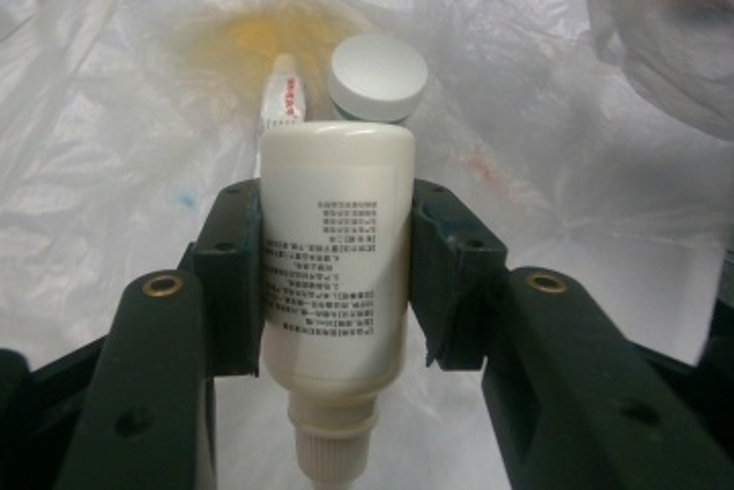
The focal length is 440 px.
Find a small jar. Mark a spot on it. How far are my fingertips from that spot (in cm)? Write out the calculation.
Where the fingertips would meet: at (327, 226), depth ≈ 10.8 cm
Small jar: at (378, 74), depth ≈ 17.9 cm
Ahead = object depth - fingertip depth = 17.9 - 10.8 = 7.1 cm
Right of the fingertips ≈ 2.4 cm
Down from the fingertips ≈ -6.5 cm
Distance = sqrt(ahead^2 + right^2 + down^2) = sqrt(7.1^2 + 2.4^2 + (-6.5)^2) = 9.9 cm
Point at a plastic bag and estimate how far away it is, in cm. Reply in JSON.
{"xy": [66, 111], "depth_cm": 21.7}
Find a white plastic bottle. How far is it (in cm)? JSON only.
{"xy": [335, 180], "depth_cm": 7.9}
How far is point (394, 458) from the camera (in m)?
0.161
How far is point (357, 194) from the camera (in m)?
0.080
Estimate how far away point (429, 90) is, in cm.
24.7
